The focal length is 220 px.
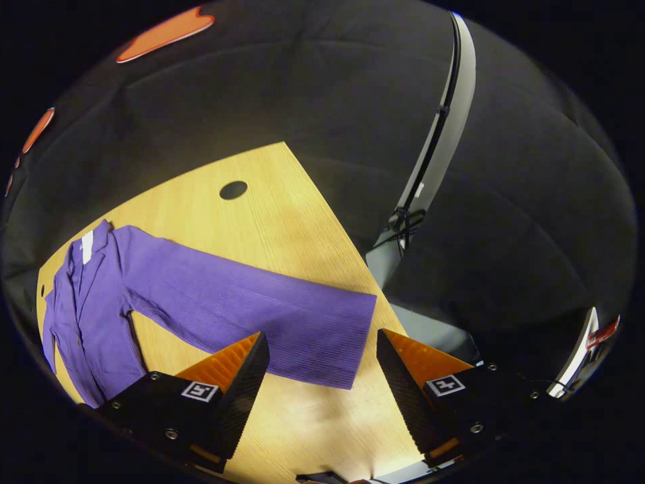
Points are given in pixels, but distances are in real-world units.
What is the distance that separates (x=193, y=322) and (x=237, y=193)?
0.809 feet

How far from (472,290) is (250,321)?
0.78 m

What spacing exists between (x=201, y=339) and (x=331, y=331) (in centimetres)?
15.3

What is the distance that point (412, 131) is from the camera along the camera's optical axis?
454mm

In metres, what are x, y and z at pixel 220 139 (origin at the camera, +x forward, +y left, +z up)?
(0.376, 0.213, 0.250)

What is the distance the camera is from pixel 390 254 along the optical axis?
124.6cm

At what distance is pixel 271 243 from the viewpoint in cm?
28.6

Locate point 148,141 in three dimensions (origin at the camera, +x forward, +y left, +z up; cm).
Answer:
(27.3, 33.8, 22.9)

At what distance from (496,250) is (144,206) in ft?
3.06

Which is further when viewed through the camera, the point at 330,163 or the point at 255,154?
the point at 330,163

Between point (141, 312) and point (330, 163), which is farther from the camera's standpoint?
point (330, 163)

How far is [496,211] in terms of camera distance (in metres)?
0.43

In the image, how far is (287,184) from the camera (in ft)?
1.17

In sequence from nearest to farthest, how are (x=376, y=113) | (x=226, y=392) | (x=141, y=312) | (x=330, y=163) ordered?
(x=226, y=392) → (x=141, y=312) → (x=376, y=113) → (x=330, y=163)

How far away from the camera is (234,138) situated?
1.279 feet

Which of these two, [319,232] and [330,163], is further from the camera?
[330,163]

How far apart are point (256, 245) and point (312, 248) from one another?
77 millimetres

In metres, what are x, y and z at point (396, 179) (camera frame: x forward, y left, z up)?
(0.607, -0.226, 0.214)

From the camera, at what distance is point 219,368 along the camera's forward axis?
85 millimetres

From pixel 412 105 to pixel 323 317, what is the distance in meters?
0.52

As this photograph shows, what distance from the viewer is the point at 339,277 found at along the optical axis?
26.1 centimetres

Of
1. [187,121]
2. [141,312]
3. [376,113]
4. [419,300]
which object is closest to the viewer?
[141,312]

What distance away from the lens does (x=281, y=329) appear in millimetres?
218
